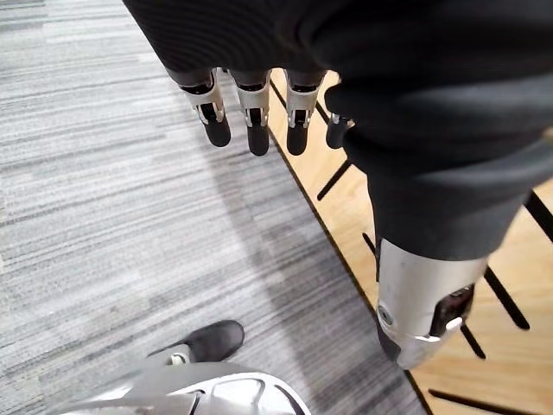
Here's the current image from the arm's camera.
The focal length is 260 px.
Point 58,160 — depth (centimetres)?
Approx. 62 centimetres

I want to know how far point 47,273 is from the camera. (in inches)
Approx. 20 inches

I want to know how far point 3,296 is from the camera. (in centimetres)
Approx. 49 centimetres

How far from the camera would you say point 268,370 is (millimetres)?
Approx. 539 millimetres

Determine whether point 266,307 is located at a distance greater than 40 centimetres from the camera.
Yes

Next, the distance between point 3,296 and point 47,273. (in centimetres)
Approx. 8 centimetres

